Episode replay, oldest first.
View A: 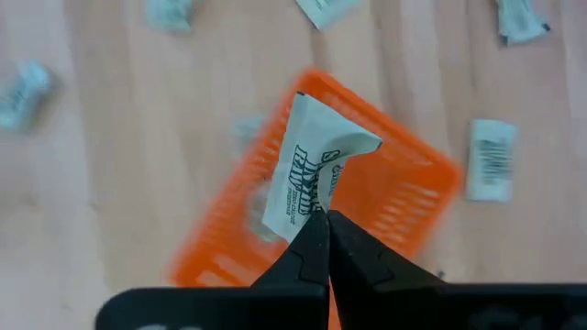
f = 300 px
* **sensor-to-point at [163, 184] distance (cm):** 22.8
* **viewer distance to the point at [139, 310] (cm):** 3.5
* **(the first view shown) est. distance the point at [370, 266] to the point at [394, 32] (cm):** 20.7
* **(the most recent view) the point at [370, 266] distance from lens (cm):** 6.6
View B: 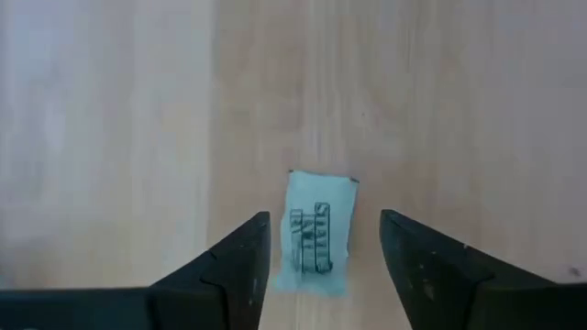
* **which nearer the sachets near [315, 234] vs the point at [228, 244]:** point at [228, 244]
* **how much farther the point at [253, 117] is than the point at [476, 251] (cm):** 6.8
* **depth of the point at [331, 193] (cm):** 12.9
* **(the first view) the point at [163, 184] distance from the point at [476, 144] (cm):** 23.8
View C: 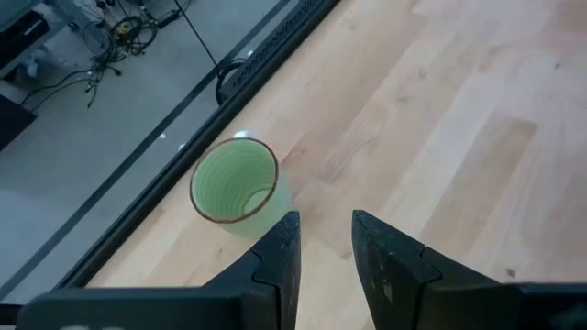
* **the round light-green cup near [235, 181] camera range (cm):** 33.0
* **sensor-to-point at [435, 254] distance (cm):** 7.1
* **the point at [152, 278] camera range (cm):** 36.0
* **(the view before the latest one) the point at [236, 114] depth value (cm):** 14.3
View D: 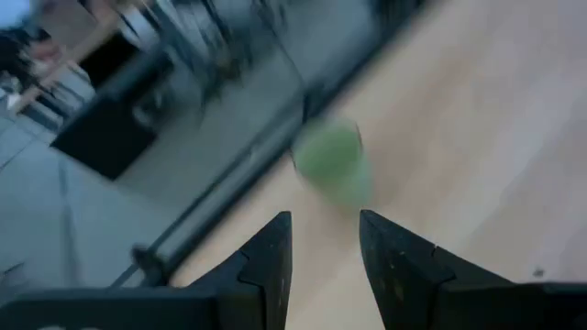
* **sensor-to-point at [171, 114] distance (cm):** 260.8
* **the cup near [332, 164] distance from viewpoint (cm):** 33.3
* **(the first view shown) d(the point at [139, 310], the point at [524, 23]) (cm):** 28.6
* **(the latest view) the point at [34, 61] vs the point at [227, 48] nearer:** point at [34, 61]
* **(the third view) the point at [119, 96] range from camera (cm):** 198.6
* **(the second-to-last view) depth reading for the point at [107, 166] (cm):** 171.3
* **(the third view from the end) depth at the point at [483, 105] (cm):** 11.7
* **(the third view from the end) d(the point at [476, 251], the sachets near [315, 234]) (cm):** 6.8
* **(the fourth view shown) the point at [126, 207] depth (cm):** 221.8
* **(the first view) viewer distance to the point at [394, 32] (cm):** 22.1
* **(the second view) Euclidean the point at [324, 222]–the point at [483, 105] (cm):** 8.0
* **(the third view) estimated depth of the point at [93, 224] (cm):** 154.7
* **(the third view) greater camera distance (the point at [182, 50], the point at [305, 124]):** point at [182, 50]
